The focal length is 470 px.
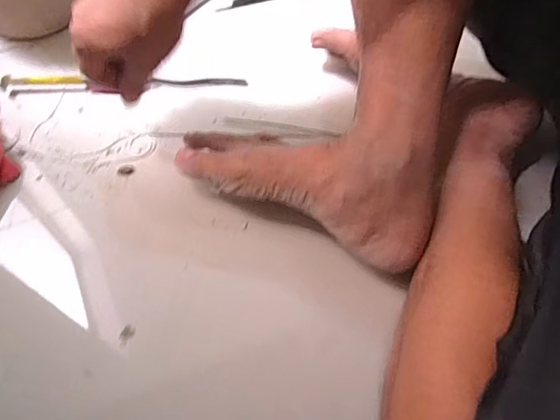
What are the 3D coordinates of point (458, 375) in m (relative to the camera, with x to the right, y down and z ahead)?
(0.113, 0.108, 0.321)

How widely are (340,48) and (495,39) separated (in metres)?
0.152

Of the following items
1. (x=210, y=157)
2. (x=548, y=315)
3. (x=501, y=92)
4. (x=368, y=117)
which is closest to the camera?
(x=548, y=315)

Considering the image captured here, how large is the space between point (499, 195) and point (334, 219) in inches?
6.18

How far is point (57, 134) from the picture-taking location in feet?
1.708

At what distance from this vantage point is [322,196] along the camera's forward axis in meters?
0.433

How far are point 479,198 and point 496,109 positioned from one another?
0.101m

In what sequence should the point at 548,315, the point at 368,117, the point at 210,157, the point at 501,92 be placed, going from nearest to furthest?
the point at 548,315 → the point at 368,117 → the point at 210,157 → the point at 501,92

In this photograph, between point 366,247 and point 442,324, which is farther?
point 366,247

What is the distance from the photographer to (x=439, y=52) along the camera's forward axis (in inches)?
15.49

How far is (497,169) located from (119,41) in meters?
0.366

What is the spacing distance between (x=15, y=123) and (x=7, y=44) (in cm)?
12.4

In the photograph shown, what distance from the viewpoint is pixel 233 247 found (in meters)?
0.479

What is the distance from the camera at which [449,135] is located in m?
0.489

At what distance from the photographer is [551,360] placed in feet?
1.064

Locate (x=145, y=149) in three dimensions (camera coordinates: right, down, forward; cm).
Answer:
(-15.5, -6.8, 51.7)

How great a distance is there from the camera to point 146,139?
0.524 m

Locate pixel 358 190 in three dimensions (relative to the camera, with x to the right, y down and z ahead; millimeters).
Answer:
(66, -17, 420)

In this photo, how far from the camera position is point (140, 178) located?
50.1cm

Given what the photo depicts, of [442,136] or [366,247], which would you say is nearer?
[366,247]

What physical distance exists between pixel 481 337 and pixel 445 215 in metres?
0.140

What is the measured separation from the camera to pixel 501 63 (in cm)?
51.7
